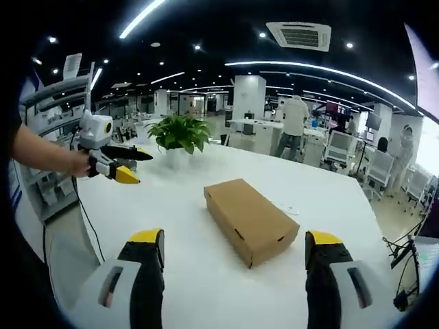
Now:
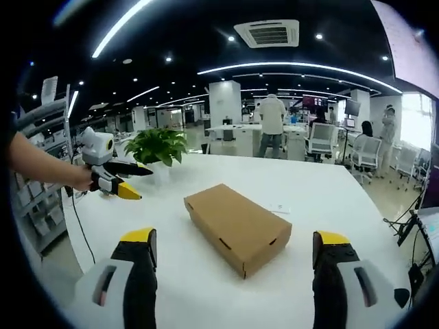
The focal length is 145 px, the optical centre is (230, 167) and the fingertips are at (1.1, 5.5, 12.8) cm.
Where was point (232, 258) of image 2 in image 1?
[243, 249]
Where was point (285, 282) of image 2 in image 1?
[284, 278]
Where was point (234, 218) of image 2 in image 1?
[250, 212]
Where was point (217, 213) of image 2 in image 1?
[234, 206]
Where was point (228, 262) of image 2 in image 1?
[237, 252]
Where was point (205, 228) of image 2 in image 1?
[222, 218]
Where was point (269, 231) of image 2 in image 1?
[278, 228]
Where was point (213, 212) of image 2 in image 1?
[231, 204]
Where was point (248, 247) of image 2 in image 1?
[259, 240]
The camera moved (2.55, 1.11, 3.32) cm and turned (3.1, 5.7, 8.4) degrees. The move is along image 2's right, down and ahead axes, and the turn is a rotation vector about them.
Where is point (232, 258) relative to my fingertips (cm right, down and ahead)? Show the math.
Match in image 1: (243, 249)
Lens distortion: too large to triangulate
Depth ≈ 26.0 cm
Right of the camera ≈ 0.5 cm
Down from the camera ≈ 19.2 cm
From the fingertips = (right, down, depth) - fingertips = (0.5, 19.2, 26.0) - (1.1, 5.5, 12.8) = (-0.6, 13.7, 13.2) cm
Is that point where the fingertips would close? no
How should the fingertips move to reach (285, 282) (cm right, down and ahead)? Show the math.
Match in image 1: (284, 278)
Lens distortion: too large to triangulate
Depth ≈ 23.6 cm
Right of the camera ≈ 12.6 cm
Down from the camera ≈ 26.7 cm
From the fingertips = (right, down, depth) - fingertips = (12.6, 26.7, 23.6) - (1.1, 5.5, 12.8) = (11.5, 21.2, 10.8) cm
Is that point where the fingertips would close? no
